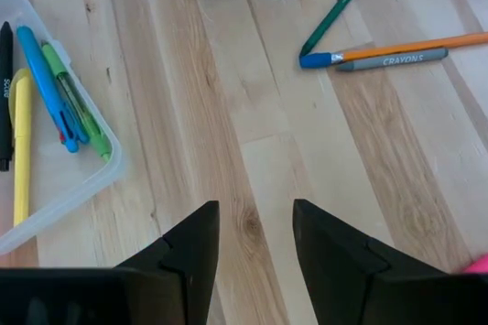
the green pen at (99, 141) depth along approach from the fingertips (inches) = 5.2
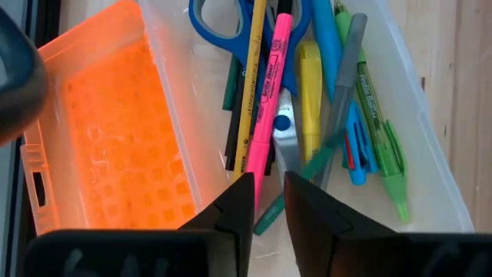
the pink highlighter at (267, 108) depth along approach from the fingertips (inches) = 2.0
